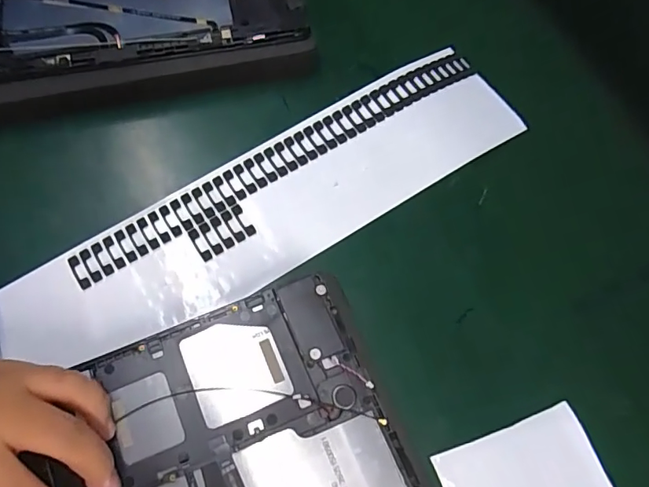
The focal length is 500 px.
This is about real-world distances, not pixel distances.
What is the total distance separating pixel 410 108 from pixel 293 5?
0.095 metres

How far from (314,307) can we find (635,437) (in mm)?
171

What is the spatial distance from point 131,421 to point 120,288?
2.86 inches

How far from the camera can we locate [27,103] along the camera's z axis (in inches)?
10.42

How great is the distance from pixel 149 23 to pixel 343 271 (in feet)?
0.615

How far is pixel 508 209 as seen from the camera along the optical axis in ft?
0.994

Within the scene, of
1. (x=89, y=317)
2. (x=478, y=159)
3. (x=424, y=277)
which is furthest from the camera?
(x=478, y=159)

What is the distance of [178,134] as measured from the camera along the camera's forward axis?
0.299 metres

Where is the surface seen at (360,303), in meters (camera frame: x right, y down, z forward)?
(0.017, 0.031, 0.270)

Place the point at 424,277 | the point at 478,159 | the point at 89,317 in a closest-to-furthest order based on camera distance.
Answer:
the point at 89,317 < the point at 424,277 < the point at 478,159

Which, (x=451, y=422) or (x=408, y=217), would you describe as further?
(x=408, y=217)

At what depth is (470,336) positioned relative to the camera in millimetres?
274

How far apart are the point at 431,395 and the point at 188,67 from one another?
0.223 meters

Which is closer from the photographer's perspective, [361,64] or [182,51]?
[182,51]

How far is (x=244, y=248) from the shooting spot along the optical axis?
274 mm

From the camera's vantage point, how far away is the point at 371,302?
0.891 feet

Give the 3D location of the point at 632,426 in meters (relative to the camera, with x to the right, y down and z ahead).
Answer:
(0.148, 0.089, 0.277)

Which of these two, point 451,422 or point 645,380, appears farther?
point 645,380

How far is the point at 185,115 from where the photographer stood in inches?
11.65

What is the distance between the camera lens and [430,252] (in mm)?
286

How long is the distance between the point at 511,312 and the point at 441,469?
8.8 centimetres

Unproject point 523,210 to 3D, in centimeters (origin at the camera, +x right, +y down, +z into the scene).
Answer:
(11.1, -2.0, 30.6)

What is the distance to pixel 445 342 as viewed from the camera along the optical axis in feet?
0.894
